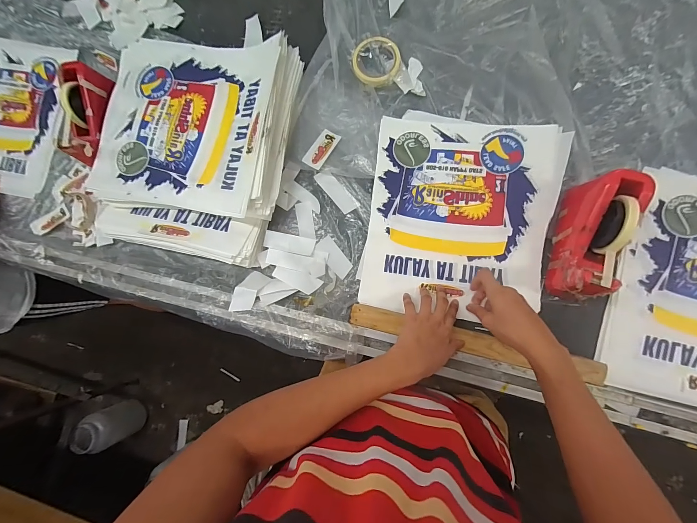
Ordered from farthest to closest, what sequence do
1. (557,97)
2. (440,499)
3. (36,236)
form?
(36,236) > (557,97) > (440,499)

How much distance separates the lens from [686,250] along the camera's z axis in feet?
1.673

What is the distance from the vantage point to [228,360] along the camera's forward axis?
145.2cm

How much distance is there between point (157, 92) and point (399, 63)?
19.81 inches

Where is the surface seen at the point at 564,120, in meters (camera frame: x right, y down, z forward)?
(0.391, -0.255, 0.543)

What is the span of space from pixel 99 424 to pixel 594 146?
1.883 m

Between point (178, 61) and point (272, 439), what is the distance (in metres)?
0.726

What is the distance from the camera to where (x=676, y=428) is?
1.572 ft

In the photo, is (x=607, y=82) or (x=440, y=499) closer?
(x=440, y=499)

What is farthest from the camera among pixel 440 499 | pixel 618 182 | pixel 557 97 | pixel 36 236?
pixel 36 236

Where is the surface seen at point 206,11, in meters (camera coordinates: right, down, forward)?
(-0.330, -0.582, 0.697)

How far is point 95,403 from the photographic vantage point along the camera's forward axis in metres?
1.428

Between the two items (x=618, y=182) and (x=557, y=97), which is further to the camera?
(x=557, y=97)

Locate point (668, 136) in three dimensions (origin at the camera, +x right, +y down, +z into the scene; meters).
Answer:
(0.573, -0.223, 0.537)

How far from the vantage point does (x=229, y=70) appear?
609 millimetres

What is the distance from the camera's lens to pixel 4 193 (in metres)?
0.693

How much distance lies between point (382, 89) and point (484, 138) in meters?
0.231

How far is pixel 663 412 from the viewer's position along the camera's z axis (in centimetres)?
49.0

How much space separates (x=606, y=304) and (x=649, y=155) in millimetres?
282

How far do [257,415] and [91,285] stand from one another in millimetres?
551

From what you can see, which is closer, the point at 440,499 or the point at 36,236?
the point at 440,499

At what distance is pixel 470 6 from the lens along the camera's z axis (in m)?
0.629

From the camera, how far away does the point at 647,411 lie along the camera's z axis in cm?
49.4
